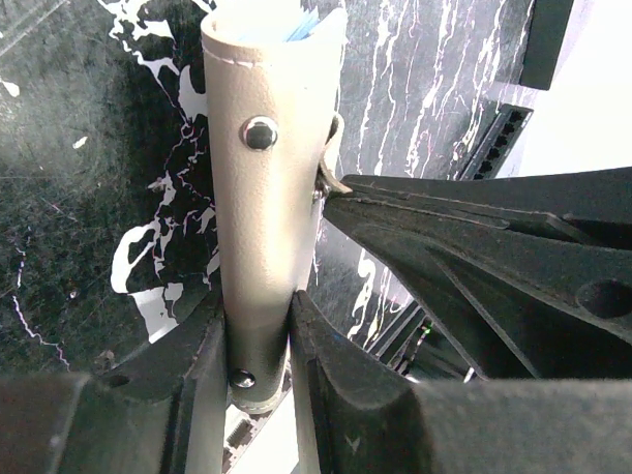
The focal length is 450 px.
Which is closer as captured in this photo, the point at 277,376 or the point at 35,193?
the point at 35,193

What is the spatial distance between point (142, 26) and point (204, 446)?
0.09m

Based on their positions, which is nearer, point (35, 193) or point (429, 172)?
point (35, 193)

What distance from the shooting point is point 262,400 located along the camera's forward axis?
134mm

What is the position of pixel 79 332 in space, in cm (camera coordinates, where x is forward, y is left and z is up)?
(11.2, 6.3, -2.5)

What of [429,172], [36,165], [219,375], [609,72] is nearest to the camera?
[36,165]

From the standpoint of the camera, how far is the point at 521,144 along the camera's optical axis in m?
0.41

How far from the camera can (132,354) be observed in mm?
133

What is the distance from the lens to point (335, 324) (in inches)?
10.92

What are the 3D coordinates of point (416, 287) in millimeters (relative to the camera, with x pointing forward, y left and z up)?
(147, -32, -16)

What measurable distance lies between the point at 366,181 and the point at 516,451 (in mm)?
111

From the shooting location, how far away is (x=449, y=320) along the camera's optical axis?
0.15m

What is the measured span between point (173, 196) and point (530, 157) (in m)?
0.58

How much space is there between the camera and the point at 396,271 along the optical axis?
147mm

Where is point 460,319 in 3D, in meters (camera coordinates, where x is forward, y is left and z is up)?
(0.146, -0.045, -0.026)

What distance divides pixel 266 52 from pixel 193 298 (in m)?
0.10

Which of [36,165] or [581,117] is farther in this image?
[581,117]

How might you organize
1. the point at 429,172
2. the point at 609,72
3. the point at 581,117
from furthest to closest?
the point at 581,117
the point at 609,72
the point at 429,172

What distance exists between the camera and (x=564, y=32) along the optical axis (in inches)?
14.80

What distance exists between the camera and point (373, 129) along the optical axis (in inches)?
8.47

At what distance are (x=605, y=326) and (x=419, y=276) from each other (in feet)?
0.20

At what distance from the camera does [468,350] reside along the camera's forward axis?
14.5 centimetres

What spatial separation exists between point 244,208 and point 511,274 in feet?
0.20
